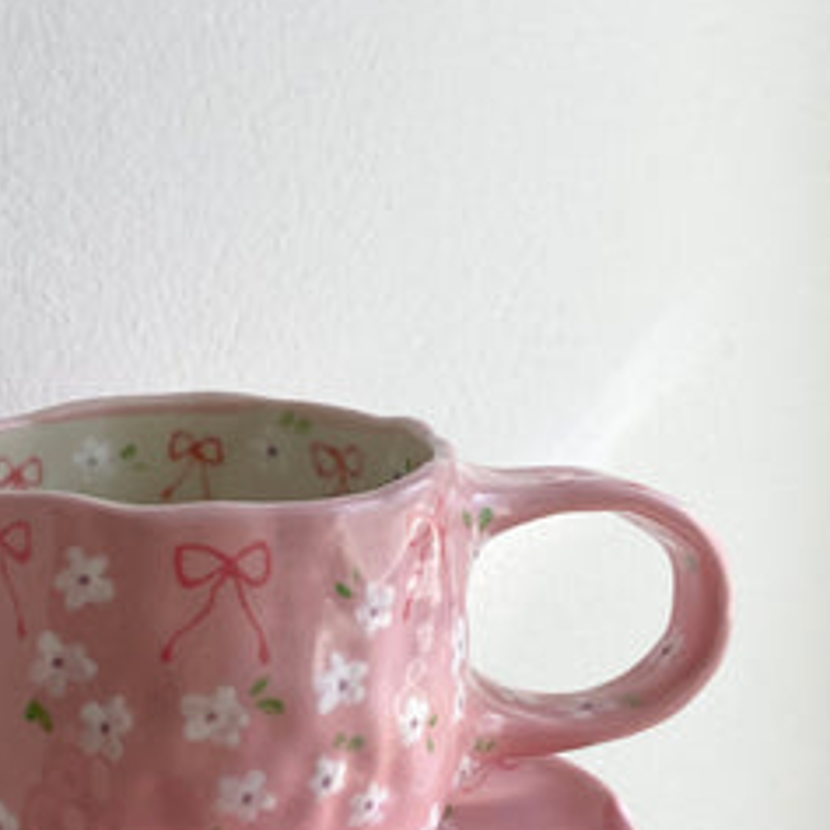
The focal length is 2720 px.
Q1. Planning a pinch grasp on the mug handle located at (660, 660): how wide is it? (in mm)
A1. 47 millimeters

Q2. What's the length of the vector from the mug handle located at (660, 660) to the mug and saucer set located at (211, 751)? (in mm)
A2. 101 millimeters

